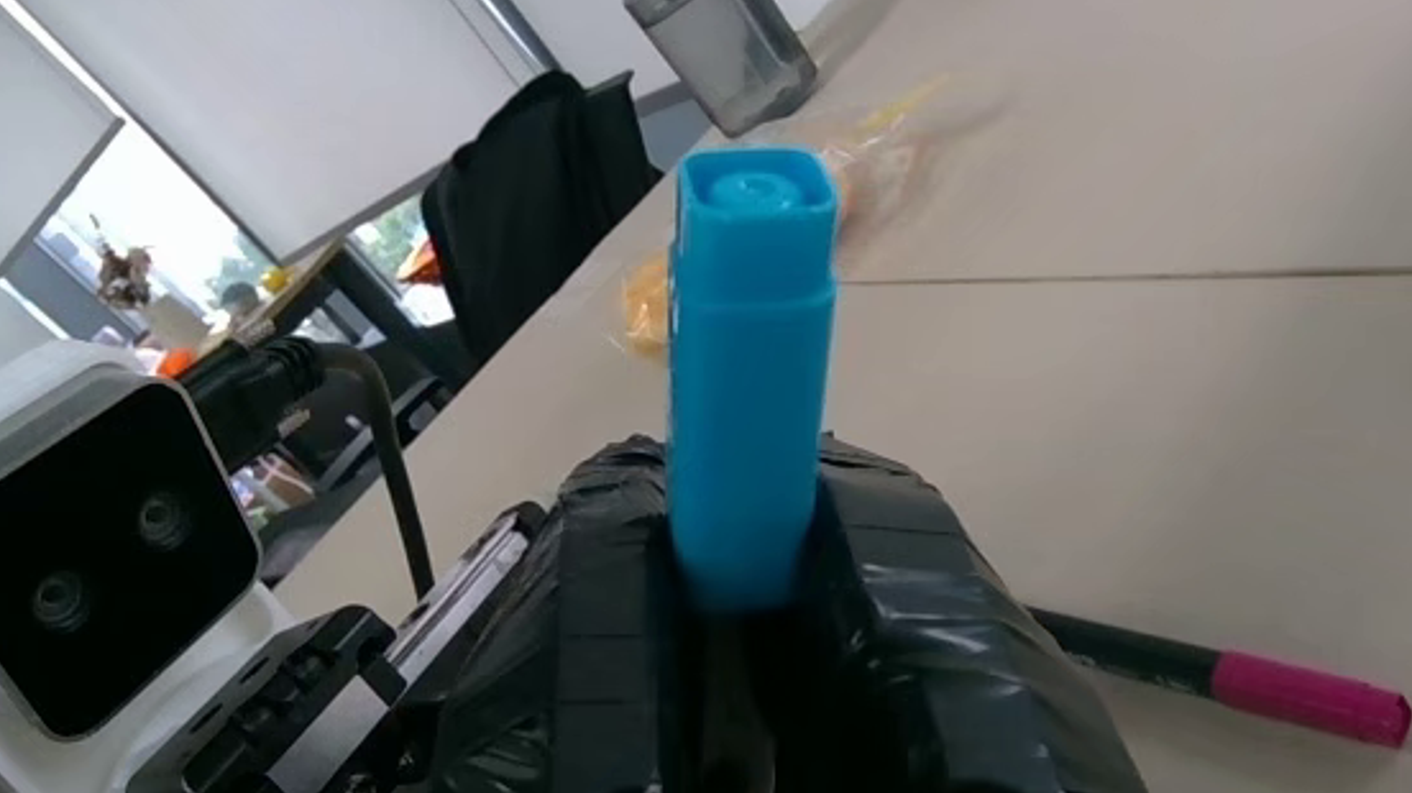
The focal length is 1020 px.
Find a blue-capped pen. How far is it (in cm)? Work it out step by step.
Location: (750, 364)
Edges: (743, 613), (758, 145)
Size in pixels = sqrt((758 - 743)^2 + (613 - 145)^2) = 468 px
Actual size ≈ 3.3 cm
Distance from the camera = focal length * actual size / size in pixels = 1020 * 3.3 / 468 = 7.2 cm
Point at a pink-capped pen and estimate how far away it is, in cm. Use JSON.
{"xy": [1223, 676], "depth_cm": 20.9}
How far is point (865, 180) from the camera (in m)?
0.468
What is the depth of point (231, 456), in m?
0.167
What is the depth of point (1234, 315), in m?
0.287
